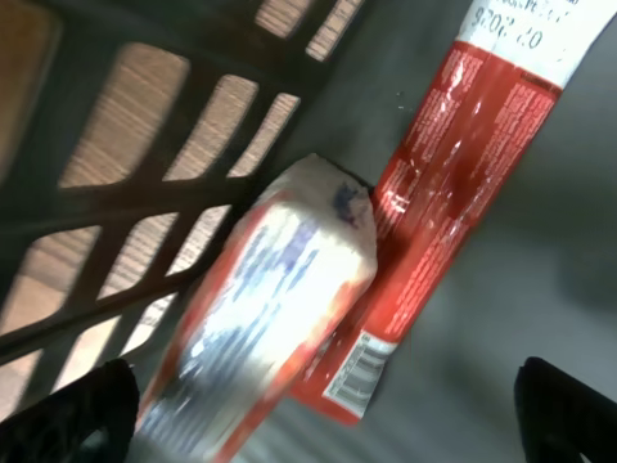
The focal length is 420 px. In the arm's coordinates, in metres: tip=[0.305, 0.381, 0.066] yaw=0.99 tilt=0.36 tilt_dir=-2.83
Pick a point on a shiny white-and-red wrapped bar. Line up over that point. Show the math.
Shiny white-and-red wrapped bar: at (269, 309)
Where the gripper would land: (353, 323)
Offset right in the image ≈ -0.011 m
Offset up in the image ≈ 0.018 m
Image right, in the arm's axes = (cos(yaw), sin(yaw)) = (cos(0.99), sin(0.99)) = (0.549, 0.836)
Image up, in the arm's axes = (-sin(yaw), cos(yaw)) = (-0.836, 0.549)
Move = offset right × image right + offset up × image up = -0.011 × (0.549, 0.836) + 0.018 × (-0.836, 0.549) = (-0.021, 0.001) m
New position = tip + move = (0.305, 0.381) + (-0.021, 0.001) = (0.284, 0.382) m
Length of the move = √((-0.021)² + 0.001²) = 0.021 m
Lined up already (within 0.02 m)? 0.021 ≥ 0.02, so no
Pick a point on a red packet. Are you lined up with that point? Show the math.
Red packet: at (468, 167)
Where the gripper would land: (353, 323)
Offset right in the image ≈ 0.029 m
Offset up in the image ≈ 0.047 m
Image right, in the arm's axes = (cos(yaw), sin(yaw)) = (cos(0.99), sin(0.99)) = (0.549, 0.836)
Image up, in the arm's axes = (-sin(yaw), cos(yaw)) = (-0.836, 0.549)
Move = offset right × image right + offset up × image up = 0.029 × (0.549, 0.836) + 0.047 × (-0.836, 0.549) = (-0.023, 0.050) m
New position = tip + move = (0.305, 0.381) + (-0.023, 0.050) = (0.282, 0.431) m
Length of the move = √((-0.023)² + 0.050²) = 0.055 m
Lined up (within 0.02 m)? 0.055 ≥ 0.02, so no
